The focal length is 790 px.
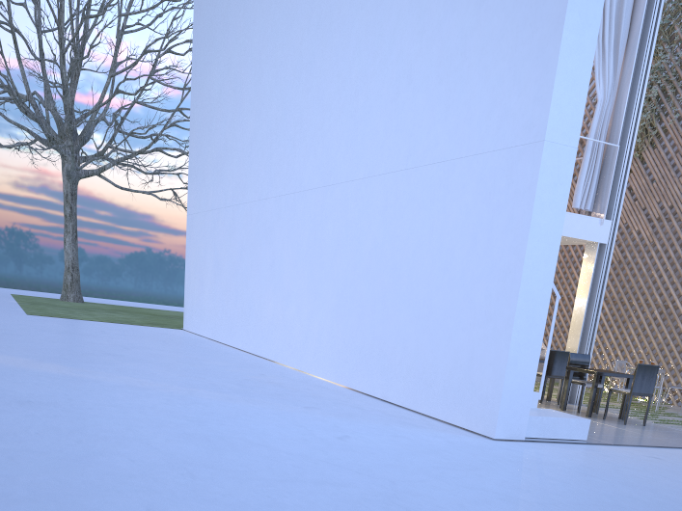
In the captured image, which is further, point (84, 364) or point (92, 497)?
point (84, 364)

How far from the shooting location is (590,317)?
21.8ft

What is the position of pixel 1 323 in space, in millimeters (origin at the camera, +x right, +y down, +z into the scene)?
(-3410, 655, 8498)

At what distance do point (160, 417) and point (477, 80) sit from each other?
246cm

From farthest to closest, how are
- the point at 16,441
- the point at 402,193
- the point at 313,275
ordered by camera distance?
the point at 313,275
the point at 402,193
the point at 16,441

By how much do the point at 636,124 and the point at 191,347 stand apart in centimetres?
432

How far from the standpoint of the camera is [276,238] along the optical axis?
776cm

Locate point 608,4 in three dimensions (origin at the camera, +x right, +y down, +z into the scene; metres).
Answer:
(1.88, -1.62, 6.70)

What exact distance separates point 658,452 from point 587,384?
5.35 feet

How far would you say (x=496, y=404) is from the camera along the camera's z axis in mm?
4146

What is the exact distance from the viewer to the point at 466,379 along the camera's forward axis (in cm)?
446

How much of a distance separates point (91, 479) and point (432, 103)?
11.5 feet

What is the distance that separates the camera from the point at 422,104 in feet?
17.7

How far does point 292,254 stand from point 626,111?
2768 millimetres

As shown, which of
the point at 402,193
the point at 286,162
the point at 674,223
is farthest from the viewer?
the point at 674,223

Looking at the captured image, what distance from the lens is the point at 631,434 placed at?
196 inches

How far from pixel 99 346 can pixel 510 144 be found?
13.5ft

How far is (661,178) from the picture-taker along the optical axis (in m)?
8.53

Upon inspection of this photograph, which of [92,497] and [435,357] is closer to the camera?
[92,497]

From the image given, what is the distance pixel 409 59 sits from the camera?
5645 millimetres

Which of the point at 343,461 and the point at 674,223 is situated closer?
the point at 343,461

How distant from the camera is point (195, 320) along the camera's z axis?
1052 centimetres

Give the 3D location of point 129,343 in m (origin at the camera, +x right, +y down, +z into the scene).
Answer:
(-1.97, 0.77, 7.79)
